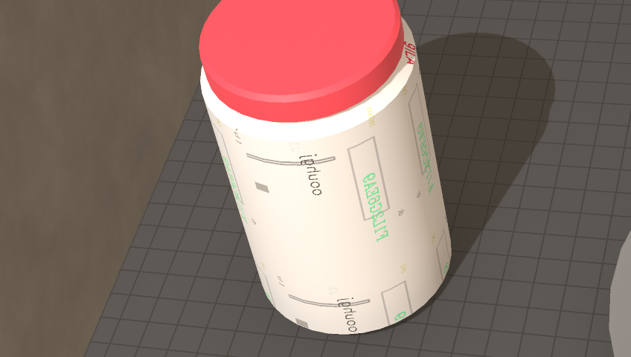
(1) Which is at a greater distance from the camera, the jar at [328, 157] or the spot at [225, 197]?
Solution: The spot at [225, 197]
(2) Let me know the depth of the spot at [210, 309]. Give it in millimeters.
Solution: Roughly 782 millimeters
(3) Distance of the spot at [225, 197] relative to the spot at [240, 201]? Give it in millimeters.
Solution: Roughly 111 millimeters
(4) Any idea how far the spot at [215, 112] is from the jar at [328, 157]? Give it in millimeters.
Solution: Roughly 50 millimeters
(5) Distance, the spot at [397, 42] to the spot at [210, 309]? Give it in millimeters.
Solution: Roughly 182 millimeters
(6) Determine the distance from the spot at [583, 116] to the spot at [306, 312]. Give it in millimeters.
Solution: Roughly 180 millimeters
(7) I'm trying to figure out if the spot at [583, 116] or the spot at [215, 112] is closer to the camera. Which?
Solution: The spot at [215, 112]
(8) Estimate how far from the lens the spot at [306, 312] is. Give it in millimeters.
Solution: Roughly 747 millimeters
